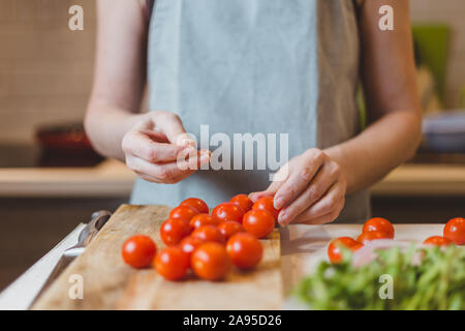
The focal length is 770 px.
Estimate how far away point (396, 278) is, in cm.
51.3
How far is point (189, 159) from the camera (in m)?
0.647
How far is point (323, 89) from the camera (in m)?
0.783
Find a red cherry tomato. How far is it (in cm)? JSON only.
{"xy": [210, 261], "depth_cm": 54.5}
